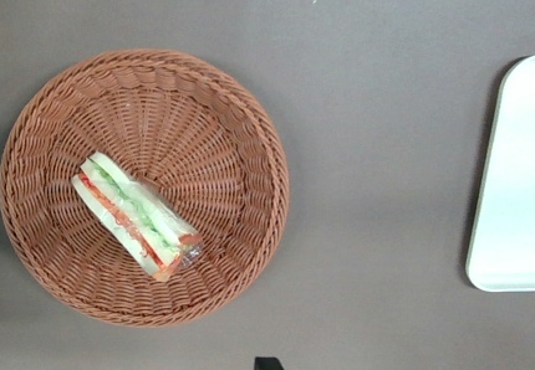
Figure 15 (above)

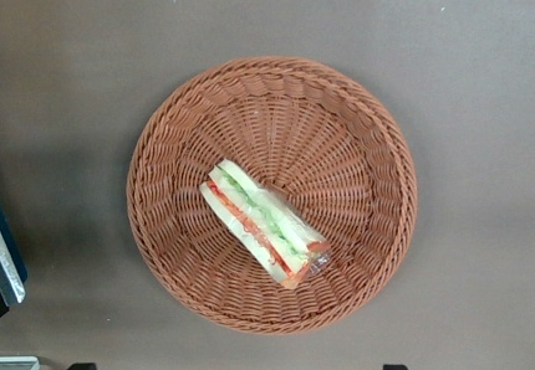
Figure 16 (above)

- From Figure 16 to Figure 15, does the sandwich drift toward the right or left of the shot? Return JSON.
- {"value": "left"}
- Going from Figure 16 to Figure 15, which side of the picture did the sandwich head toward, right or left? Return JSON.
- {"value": "left"}
